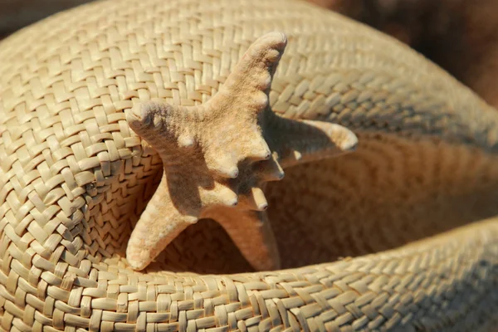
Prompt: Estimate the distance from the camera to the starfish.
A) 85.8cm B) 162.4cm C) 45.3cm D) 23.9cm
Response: D

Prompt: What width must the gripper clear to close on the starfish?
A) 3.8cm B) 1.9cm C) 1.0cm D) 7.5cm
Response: D

